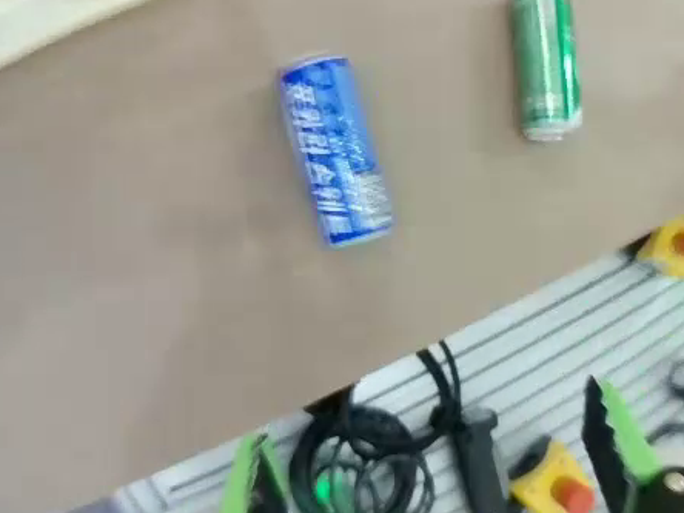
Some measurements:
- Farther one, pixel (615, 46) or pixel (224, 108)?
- I'd go with pixel (615, 46).
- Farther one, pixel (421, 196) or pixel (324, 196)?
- I'd go with pixel (421, 196).
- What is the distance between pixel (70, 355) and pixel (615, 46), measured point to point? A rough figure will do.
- roughly 56 cm
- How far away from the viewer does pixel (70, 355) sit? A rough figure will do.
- Depth: 39 cm.
